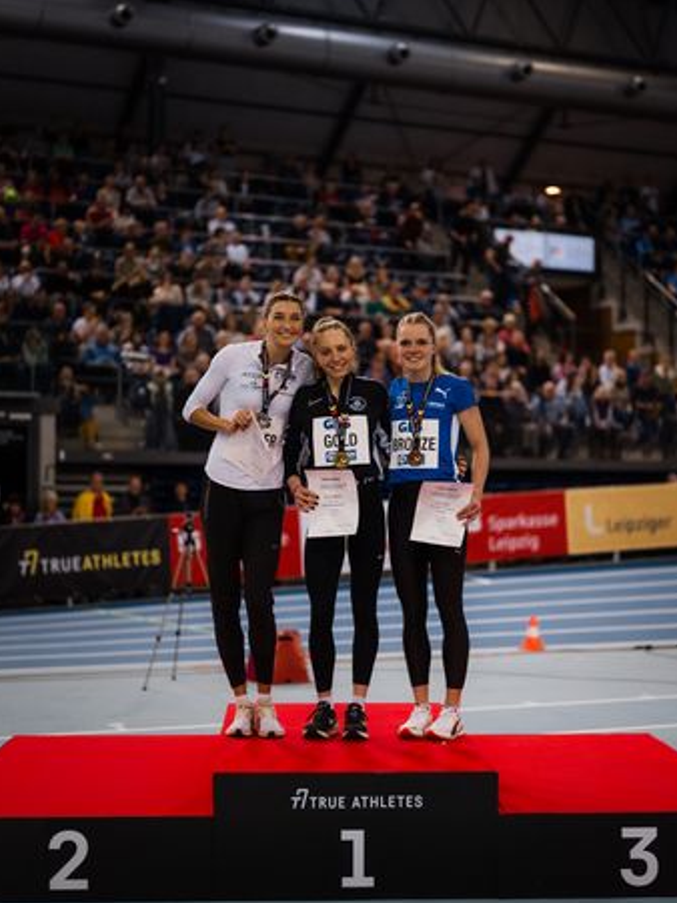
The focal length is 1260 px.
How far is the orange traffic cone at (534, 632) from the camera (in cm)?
1185.9
